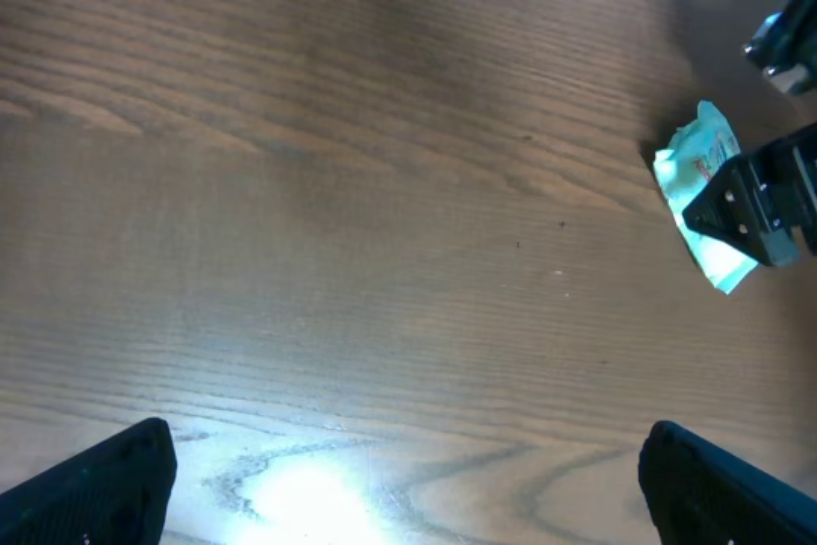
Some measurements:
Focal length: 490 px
How far forward along the tool axis does the teal packet @ (701, 146) sit relative to the gripper's fingertips? Tell me briefly. Answer: Roughly 29 cm ahead of the tips.
Looking at the image, how far left or right of the fingertips is the teal packet @ (701, 146)? Tell me briefly. Answer: Roughly 21 cm to the right for the teal packet @ (701, 146).
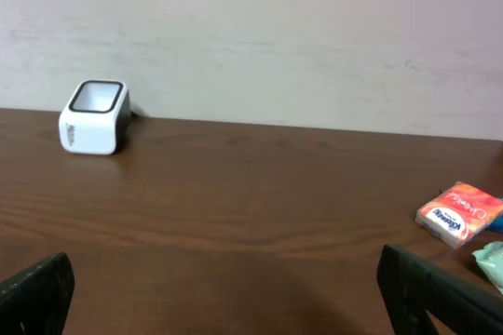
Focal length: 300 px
How far forward along the tool axis does the packet @ (459, 213) sit relative to the gripper's fingertips? Tell me briefly. Answer: Roughly 22 cm ahead of the tips.
Looking at the image, how far left or right of the fingertips is the packet @ (459, 213)? Tell me briefly. Answer: Roughly 27 cm to the right for the packet @ (459, 213).
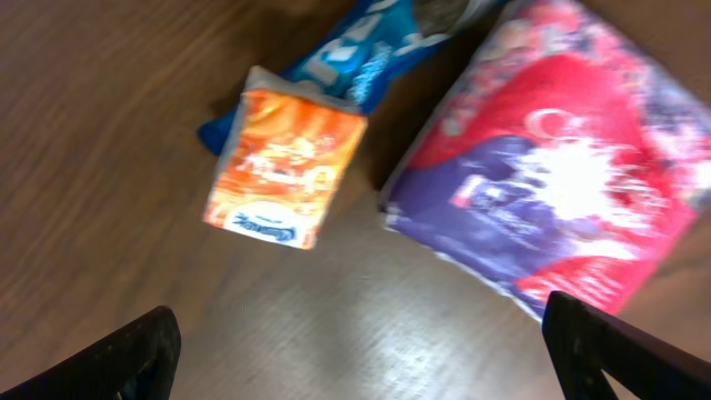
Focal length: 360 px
How far forward along the tool axis does the blue packet @ (373, 48) sit relative to the gripper's fingertips? Tell me briefly. Answer: Roughly 12 cm ahead of the tips.
Looking at the image, how far left or right of the fingertips is the blue packet @ (373, 48)? Tell me briefly. Answer: Roughly 1 cm to the right for the blue packet @ (373, 48).
